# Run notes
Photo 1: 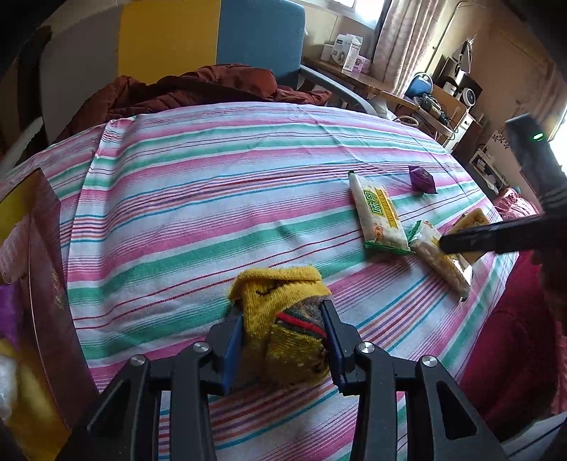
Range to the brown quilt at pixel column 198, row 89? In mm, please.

339

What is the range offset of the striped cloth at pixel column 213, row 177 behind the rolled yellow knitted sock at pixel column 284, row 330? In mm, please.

107

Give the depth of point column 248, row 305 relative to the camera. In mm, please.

103

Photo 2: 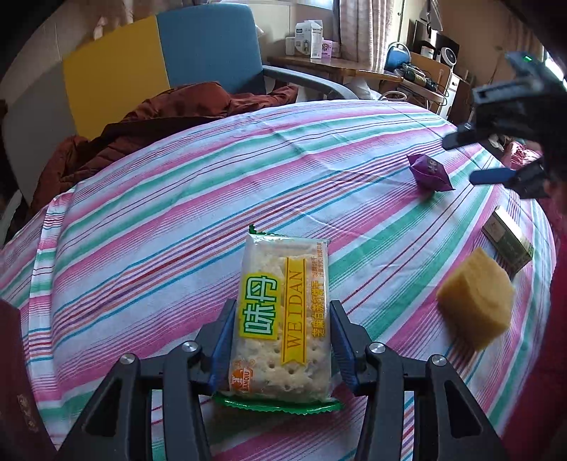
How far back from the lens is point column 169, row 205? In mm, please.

174

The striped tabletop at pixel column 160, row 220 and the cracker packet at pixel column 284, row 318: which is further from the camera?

striped tabletop

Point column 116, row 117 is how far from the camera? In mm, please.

476

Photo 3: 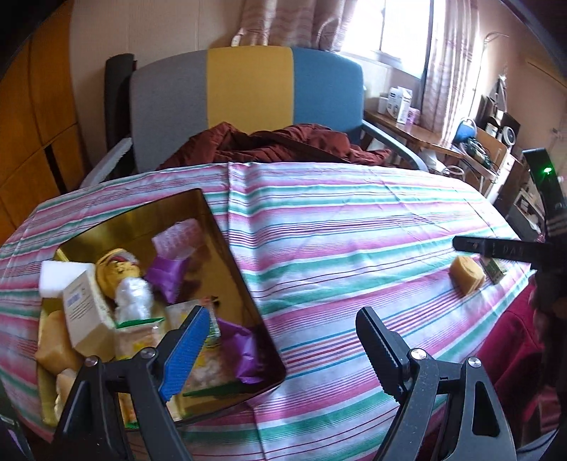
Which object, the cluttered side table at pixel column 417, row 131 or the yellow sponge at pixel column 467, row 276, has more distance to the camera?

cluttered side table

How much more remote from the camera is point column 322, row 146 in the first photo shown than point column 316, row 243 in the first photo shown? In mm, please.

103

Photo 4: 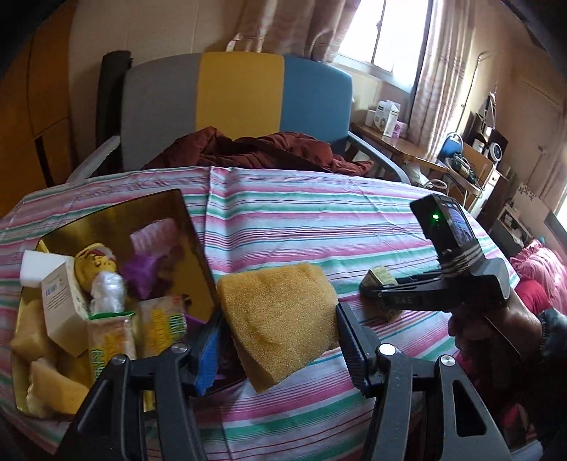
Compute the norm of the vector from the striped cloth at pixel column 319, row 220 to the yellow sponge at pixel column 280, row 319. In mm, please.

292

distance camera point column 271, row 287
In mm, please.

115

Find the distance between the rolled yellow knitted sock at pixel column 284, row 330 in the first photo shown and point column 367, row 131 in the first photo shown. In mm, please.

426

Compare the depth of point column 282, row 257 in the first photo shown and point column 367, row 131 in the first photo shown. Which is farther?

point column 367, row 131 in the first photo shown

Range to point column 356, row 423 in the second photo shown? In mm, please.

83

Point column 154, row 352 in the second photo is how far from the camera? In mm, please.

103

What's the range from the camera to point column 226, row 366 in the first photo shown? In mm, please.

67

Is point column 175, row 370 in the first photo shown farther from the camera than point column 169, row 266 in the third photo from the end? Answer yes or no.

no

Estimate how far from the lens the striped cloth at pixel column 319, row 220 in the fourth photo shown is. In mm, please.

376

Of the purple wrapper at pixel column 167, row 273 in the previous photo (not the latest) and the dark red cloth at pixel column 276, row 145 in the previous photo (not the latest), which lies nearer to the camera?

purple wrapper

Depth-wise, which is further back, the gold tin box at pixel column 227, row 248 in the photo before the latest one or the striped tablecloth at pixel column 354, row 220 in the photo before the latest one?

striped tablecloth

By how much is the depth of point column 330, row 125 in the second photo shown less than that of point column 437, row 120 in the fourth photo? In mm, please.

781

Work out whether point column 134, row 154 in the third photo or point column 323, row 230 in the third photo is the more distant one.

point column 134, row 154 in the third photo

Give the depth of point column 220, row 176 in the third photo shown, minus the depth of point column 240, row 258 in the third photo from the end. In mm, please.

272

